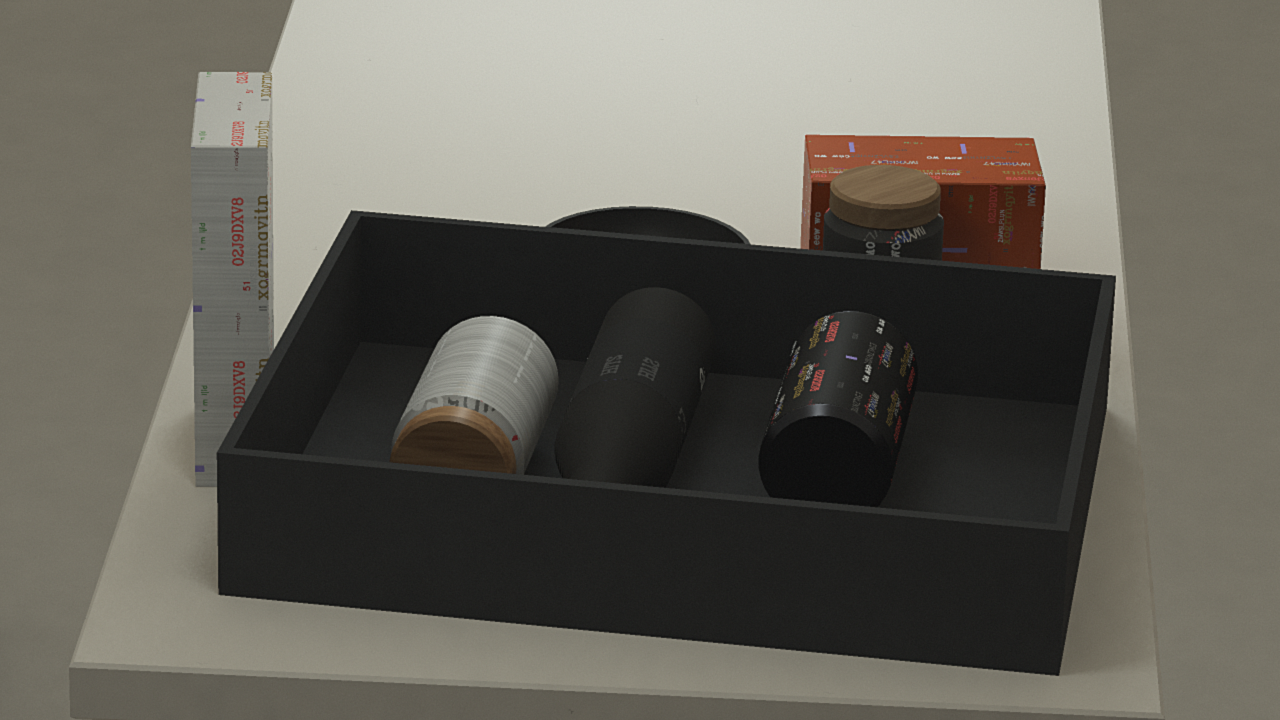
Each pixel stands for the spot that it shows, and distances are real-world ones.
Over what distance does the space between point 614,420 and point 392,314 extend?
238 mm

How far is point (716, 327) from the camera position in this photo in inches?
102.21

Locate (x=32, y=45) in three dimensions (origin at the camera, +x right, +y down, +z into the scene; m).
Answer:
(-0.649, -0.336, 5.334)

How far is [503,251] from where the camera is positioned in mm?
2598

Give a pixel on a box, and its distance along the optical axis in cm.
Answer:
(230, 252), 242.3 cm

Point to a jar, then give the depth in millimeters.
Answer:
(479,399), 2418 millimeters

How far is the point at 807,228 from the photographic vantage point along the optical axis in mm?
2685

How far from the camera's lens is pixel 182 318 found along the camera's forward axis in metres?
4.695

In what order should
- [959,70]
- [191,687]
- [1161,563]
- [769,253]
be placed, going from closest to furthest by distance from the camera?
[191,687]
[769,253]
[959,70]
[1161,563]

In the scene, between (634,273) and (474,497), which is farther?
(634,273)

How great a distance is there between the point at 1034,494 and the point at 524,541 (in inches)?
11.56

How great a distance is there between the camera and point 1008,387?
2584 mm

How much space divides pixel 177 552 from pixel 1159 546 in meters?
2.015

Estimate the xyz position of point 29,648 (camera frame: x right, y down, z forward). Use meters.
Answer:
(-0.500, 0.236, 4.087)

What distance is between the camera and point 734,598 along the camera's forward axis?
91.62 inches

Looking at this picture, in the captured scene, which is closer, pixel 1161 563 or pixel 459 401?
pixel 459 401

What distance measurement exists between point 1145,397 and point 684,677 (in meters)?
2.326

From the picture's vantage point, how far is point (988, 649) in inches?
91.21

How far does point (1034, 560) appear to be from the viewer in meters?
2.294
